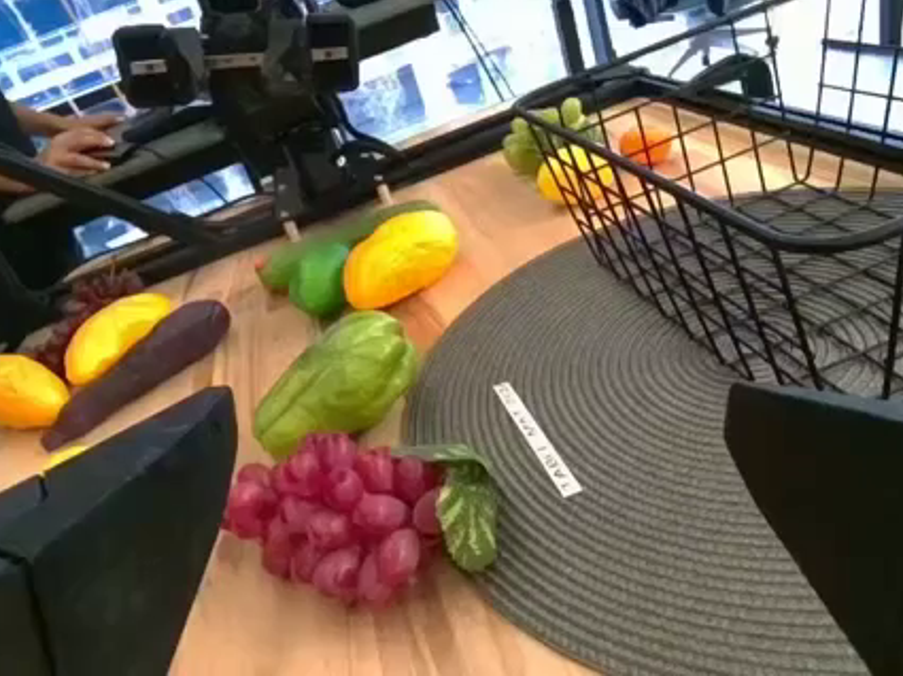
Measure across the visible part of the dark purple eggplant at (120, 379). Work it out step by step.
Actual size ≈ 15.5 cm
Edge pixels: (49, 427), (226, 309)
Size in the image = sqrt((226 - 49)^2 + (427 - 309)^2) = 213 px
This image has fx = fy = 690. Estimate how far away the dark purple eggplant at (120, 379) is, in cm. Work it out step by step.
Depth = focal length * actual size / size in the image = 690 * 15.5 / 213 = 50.2 cm
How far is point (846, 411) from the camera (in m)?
0.083
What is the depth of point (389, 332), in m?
0.396
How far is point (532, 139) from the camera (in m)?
0.630
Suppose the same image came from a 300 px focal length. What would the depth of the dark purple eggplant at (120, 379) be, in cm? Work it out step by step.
Depth = focal length * actual size / size in the image = 300 * 15.5 / 213 = 21.8 cm
